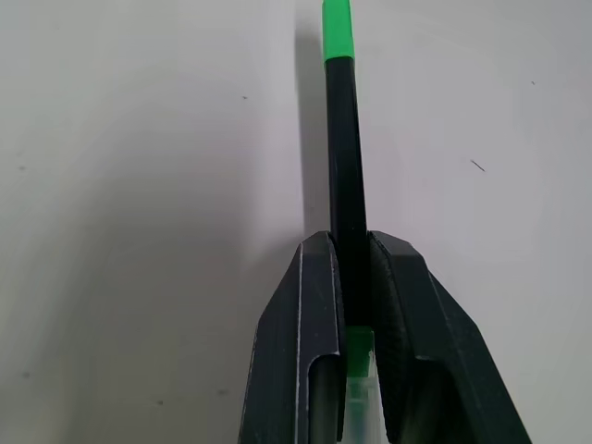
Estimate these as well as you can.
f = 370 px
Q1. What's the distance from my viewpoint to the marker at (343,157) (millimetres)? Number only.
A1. 97

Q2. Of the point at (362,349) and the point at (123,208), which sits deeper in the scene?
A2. point at (123,208)

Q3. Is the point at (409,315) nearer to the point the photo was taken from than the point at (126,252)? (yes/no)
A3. Yes

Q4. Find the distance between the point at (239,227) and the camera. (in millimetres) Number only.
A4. 116

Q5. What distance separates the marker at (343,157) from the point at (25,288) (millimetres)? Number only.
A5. 94

